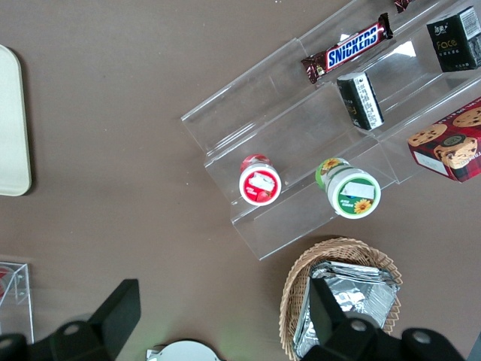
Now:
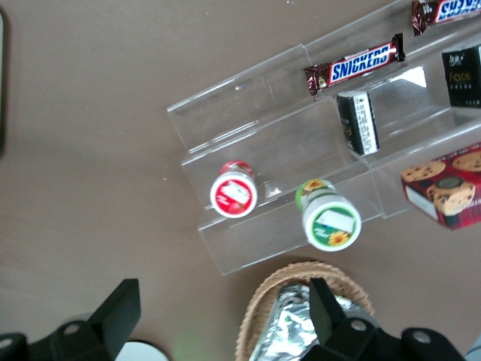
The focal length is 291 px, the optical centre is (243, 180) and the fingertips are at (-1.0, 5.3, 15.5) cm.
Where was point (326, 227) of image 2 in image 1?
[350, 197]
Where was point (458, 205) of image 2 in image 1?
[464, 158]
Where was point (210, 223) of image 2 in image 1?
[242, 214]
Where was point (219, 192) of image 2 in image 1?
[247, 184]
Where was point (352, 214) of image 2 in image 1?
[371, 182]
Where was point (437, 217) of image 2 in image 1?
[446, 173]
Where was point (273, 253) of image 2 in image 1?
[302, 232]
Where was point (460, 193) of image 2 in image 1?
[464, 147]
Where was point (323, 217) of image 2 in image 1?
[346, 189]
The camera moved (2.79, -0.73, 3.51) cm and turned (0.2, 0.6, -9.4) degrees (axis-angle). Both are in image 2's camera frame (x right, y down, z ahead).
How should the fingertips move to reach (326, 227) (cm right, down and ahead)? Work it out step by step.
In image 1: (350, 197)
Lens distortion: small
Corrected for the turn = (350, 197) rotated by (-0.2, -0.6, 9.4) degrees = (342, 215)
Shift in x = 342 - 326 = 16 px
Pixels from centre = 342 - 243 = 99 px
Depth = (focal length * move right - pixels from centre * move ahead) / shift = (291 * 2.79 - 99 * 3.51) / 16 = (811.89 - 347.49) / 16 = 464.4 / 16 = 29.0 cm
Right of the camera = (x - centre x) * depth / focal length = (326 - 243) * 29.0 / 291 = 8.3 cm
Down from the camera = (y - centre y) * depth / focal length = (227 - 180) * 29.0 / 291 = 4.7 cm
Offset = (right, down, depth) - fingertips = (8.3, 4.7, 29.0) - (-1.0, 5.3, 15.5) = (9.3, -0.6, 13.5) cm
Would the fingertips close on that exact spot? no
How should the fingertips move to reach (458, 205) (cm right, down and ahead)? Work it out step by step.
In image 1: (464, 158)
Lens distortion: small
Corrected for the turn = (464, 158) rotated by (-0.2, -0.6, 9.4) degrees = (460, 195)
Shift in y = 195 - 205 = -10 px
Pixels from centre = 195 - 180 = 15 px
Depth = (focal length * move down - pixels from centre * move ahead) / shift = (291 * (-0.73) - 15 * 3.51) / (-10) = (-212.43 - 52.65) / (-10) = -265.08 / (-10) = 26.5 cm
Right of the camera ~ 19.8 cm
Down from the camera ~ 2.3 cm
Offset = (right, down, depth) - fingertips = (19.8, 2.3, 26.5) - (-1.0, 5.3, 15.5) = (20.8, -3.0, 11.0) cm
Would the fingertips close on that exact spot? no
